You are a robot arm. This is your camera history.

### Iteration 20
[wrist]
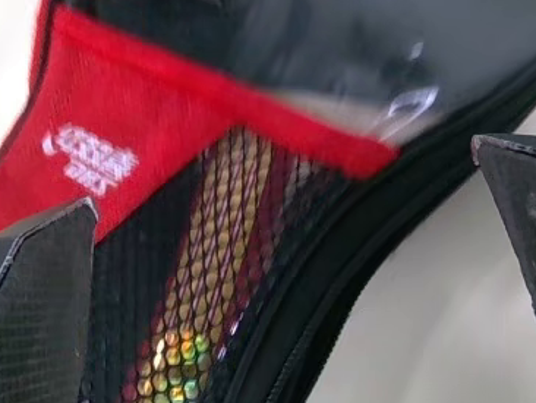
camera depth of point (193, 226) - 155 mm
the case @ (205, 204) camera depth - 156 mm

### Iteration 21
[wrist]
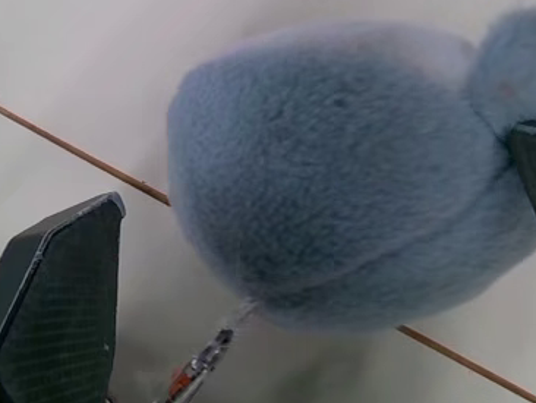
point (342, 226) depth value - 97 mm

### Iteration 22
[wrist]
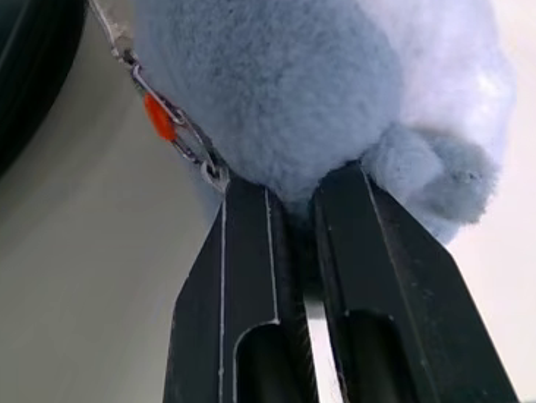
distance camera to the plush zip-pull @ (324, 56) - 81 mm
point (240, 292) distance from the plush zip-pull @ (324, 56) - 35 mm
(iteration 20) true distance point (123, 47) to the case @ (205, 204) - 56 mm
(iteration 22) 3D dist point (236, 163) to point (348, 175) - 16 mm
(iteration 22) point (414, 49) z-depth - 92 mm
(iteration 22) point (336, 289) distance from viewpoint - 67 mm
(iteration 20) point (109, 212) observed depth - 161 mm
